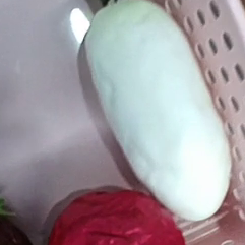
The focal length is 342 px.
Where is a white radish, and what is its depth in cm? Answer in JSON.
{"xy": [157, 117], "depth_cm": 15.6}
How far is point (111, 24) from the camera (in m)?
0.157
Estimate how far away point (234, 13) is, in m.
0.124
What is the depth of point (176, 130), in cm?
15.6
